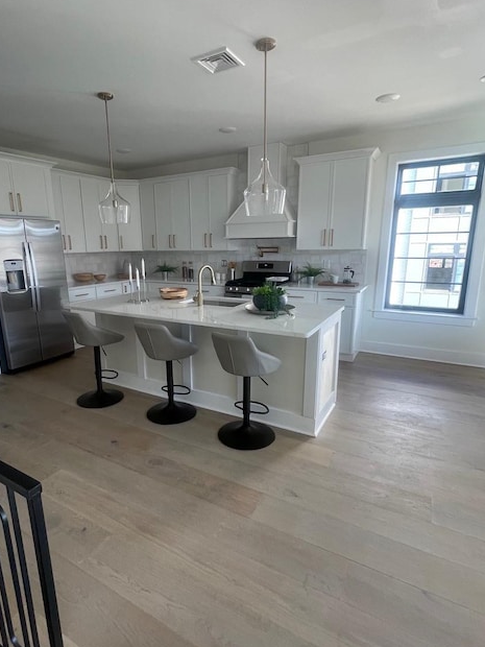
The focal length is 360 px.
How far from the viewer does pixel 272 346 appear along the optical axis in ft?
9.76

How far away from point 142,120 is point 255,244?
2408mm

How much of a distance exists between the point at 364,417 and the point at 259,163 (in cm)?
355

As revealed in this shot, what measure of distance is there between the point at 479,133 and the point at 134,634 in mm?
5309

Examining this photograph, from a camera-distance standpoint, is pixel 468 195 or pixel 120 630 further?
pixel 468 195

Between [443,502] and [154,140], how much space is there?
15.3ft

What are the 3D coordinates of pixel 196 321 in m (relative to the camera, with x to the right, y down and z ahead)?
(-0.36, -0.01, 2.69)

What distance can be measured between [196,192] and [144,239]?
4.38ft

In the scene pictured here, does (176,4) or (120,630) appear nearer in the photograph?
(120,630)

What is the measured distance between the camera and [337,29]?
230cm

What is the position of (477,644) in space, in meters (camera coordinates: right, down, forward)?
(0.91, 1.26, 1.47)

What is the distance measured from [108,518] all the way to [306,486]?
1.22 m

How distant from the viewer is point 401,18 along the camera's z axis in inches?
87.4

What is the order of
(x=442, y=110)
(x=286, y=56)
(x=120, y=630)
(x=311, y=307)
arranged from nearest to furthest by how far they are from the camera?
(x=120, y=630) → (x=286, y=56) → (x=311, y=307) → (x=442, y=110)

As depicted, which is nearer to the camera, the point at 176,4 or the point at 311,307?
the point at 176,4

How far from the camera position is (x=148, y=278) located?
21.2 ft

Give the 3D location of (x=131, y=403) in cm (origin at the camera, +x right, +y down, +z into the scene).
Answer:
(-109, 78, 337)

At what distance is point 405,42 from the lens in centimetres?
249

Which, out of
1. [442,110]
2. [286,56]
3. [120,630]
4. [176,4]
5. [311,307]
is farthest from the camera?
[442,110]

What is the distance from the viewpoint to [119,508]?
2044mm

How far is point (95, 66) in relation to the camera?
2.51m

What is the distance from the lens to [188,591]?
159 cm

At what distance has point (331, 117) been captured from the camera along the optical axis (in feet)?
12.9
